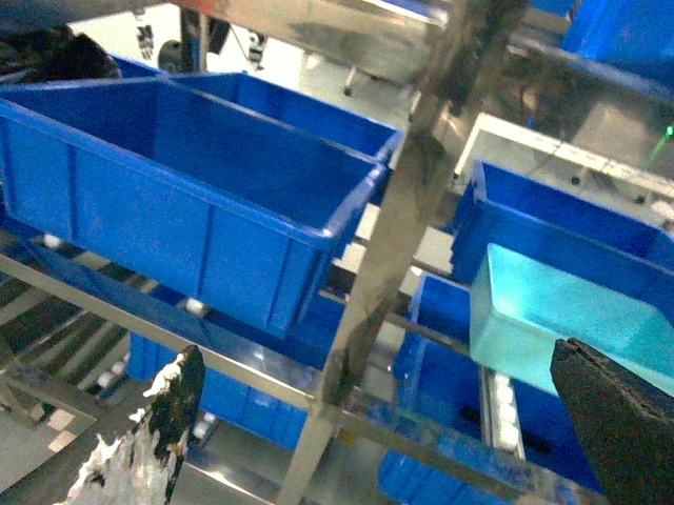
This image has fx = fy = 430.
the point at (x=250, y=79) further than 50 cm from cam
=> Yes.
How far off is the point at (x=484, y=335) from whoever took this picture?
=> I'd say 61.1 cm.
depth from camera for the point at (x=620, y=486)
=> I'd say 8.2 cm.
When you look at this photo, can you tell me which of the two, the point at (x=510, y=369) or the point at (x=372, y=409), is positioned farther away from the camera that took it?
=> The point at (x=510, y=369), it's more distant.
How far does the point at (x=237, y=364) lie from the point of view of this shot?
=> Roughly 52.3 cm from the viewpoint.
At what distance from the camera does the point at (x=420, y=359) appear?
=> About 97.4 cm.
How far is the point at (x=510, y=369) located from the point at (x=250, y=79)?
=> 91.7 cm or so.
